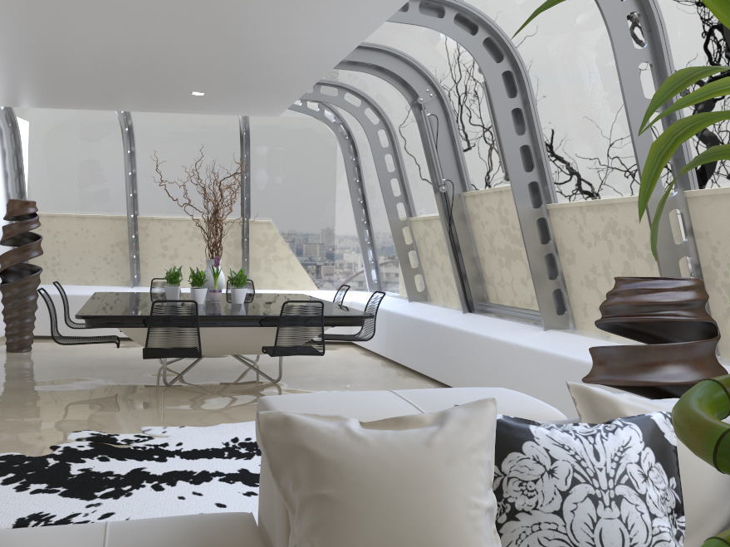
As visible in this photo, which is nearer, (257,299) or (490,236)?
(490,236)

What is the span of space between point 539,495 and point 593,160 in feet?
12.8

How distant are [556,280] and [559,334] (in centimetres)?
48

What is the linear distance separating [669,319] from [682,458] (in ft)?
5.00

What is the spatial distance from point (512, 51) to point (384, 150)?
10.4 ft

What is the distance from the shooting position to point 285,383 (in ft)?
23.9

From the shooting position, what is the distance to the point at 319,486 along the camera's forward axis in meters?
1.67

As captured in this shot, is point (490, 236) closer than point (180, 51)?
No

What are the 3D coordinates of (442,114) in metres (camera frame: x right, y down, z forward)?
(0.75, -1.54, 7.14)

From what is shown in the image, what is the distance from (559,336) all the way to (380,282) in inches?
206

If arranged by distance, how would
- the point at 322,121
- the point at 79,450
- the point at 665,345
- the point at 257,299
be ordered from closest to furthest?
the point at 665,345 < the point at 79,450 < the point at 257,299 < the point at 322,121

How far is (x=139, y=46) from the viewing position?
19.2 feet

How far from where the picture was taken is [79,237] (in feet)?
33.8

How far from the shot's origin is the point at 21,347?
29.0 feet

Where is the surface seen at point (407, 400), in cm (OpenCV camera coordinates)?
(14, 41, 238)

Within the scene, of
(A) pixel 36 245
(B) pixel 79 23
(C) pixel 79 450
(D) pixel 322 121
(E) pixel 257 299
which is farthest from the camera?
(D) pixel 322 121

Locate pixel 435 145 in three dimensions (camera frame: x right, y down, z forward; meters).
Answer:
(0.69, -1.24, 7.14)

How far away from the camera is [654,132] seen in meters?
4.56

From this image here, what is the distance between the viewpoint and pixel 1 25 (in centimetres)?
538

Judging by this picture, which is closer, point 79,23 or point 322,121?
point 79,23

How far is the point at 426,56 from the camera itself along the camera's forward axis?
6.75 meters

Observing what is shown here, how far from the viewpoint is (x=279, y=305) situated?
7385 millimetres

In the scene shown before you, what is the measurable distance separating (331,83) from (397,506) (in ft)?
24.0
